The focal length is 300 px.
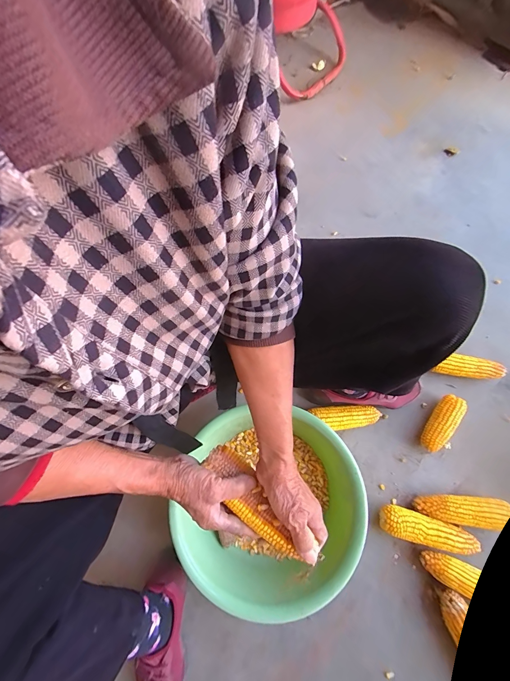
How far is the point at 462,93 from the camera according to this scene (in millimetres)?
1014

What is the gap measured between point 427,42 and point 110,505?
1678 millimetres

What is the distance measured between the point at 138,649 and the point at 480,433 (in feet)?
2.558

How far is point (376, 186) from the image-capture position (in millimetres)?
912

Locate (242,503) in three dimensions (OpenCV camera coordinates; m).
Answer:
(-0.016, 0.207, 0.384)

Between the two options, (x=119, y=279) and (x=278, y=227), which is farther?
(x=278, y=227)

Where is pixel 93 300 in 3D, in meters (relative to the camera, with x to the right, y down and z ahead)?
(-0.083, -0.021, 0.156)

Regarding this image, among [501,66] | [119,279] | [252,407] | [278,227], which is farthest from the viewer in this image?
[501,66]

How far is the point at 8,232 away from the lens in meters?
0.071

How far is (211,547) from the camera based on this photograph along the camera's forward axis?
596mm

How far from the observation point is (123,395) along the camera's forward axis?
18.5cm

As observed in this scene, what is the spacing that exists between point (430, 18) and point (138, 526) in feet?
6.292

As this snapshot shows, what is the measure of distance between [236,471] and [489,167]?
112.0cm

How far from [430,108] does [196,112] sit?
134.0 centimetres

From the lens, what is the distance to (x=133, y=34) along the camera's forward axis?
96mm

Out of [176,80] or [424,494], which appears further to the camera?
[424,494]

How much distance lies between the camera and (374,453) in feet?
2.242

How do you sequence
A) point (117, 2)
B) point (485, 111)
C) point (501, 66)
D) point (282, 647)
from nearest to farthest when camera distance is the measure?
point (117, 2), point (282, 647), point (485, 111), point (501, 66)

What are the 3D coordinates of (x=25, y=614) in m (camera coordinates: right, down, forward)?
(-0.218, 0.260, 0.288)

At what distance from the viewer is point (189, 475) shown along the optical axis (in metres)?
0.366

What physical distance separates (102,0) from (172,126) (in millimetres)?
36

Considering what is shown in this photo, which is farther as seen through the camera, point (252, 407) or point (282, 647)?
point (282, 647)

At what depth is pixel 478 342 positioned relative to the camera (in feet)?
2.467
